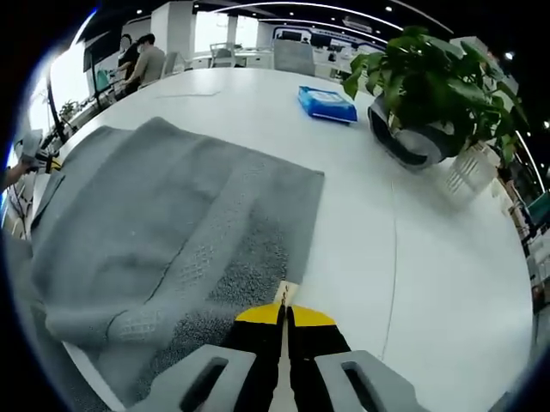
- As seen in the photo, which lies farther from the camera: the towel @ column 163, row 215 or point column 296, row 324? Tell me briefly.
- Probably the towel @ column 163, row 215.
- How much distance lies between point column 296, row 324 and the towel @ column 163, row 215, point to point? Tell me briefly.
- Roughly 14.6 cm.
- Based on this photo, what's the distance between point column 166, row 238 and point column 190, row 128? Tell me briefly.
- About 21.9 cm apart.
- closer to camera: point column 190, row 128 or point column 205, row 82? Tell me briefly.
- Point column 190, row 128, it seems.
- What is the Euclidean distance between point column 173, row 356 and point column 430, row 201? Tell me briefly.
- approx 35.9 cm
